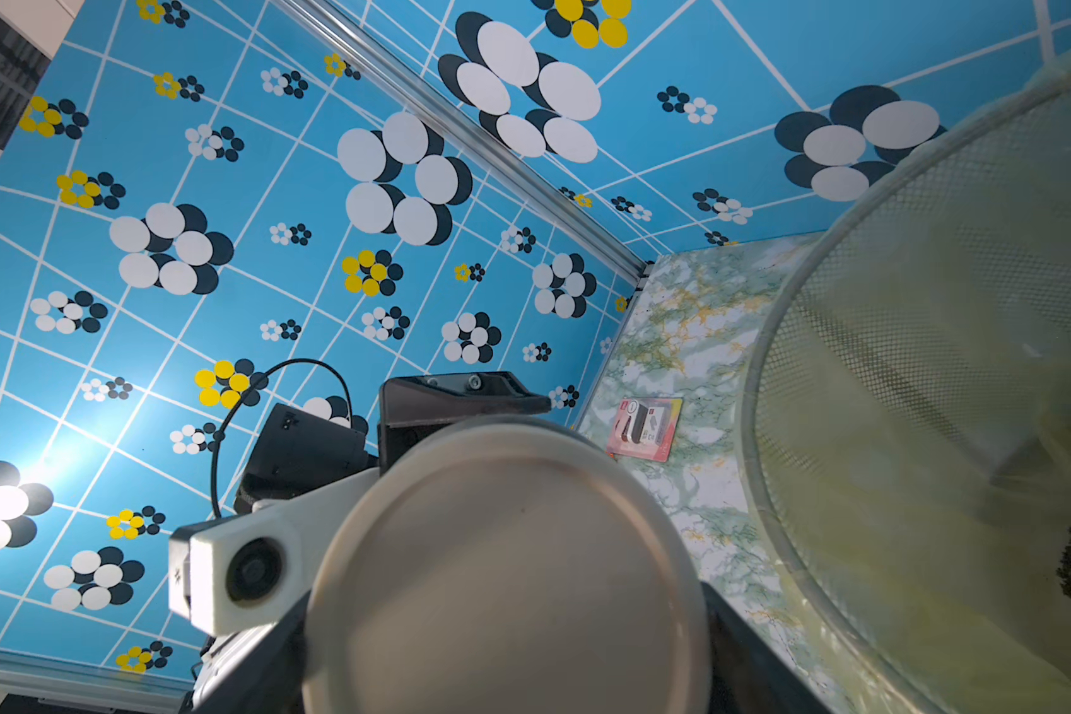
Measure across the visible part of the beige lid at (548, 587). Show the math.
Physical size ≈ 7.3 cm
Opposite edges: (314, 587), (700, 587)
Size in pixels = 700 − 314 = 386 px
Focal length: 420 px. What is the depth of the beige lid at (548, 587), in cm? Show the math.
Depth = focal length × physical size ÷ size in pixels = 420 × 7.3 ÷ 386 = 7.9 cm
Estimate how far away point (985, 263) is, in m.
0.237
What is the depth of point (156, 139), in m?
0.632
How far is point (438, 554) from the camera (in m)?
0.082
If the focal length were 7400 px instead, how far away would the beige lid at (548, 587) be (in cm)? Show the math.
Depth = focal length × physical size ÷ size in pixels = 7400 × 7.3 ÷ 386 = 139.9 cm
